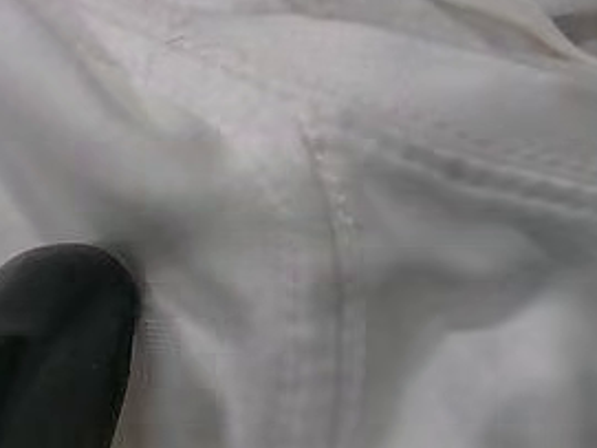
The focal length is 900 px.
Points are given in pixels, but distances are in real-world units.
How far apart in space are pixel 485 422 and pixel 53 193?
5.5cm

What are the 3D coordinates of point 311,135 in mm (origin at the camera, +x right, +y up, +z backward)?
(1, 9, -92)

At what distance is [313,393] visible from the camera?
92mm

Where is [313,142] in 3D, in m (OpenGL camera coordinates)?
(0.002, 0.008, -0.092)

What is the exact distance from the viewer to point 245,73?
0.096 metres

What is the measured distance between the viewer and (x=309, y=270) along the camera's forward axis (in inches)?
3.58

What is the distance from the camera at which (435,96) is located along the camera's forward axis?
0.309 feet

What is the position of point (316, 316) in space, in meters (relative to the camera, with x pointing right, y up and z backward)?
(0.002, -0.010, -0.091)

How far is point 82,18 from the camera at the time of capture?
0.101 meters

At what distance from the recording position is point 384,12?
118 millimetres

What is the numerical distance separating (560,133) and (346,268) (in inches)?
1.15

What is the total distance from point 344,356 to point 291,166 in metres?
0.020

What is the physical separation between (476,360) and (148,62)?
4.9 centimetres

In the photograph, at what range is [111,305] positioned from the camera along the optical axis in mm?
90

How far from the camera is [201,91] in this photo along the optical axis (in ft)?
0.316

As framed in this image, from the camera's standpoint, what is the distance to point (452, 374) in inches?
3.91

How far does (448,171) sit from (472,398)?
2.6cm
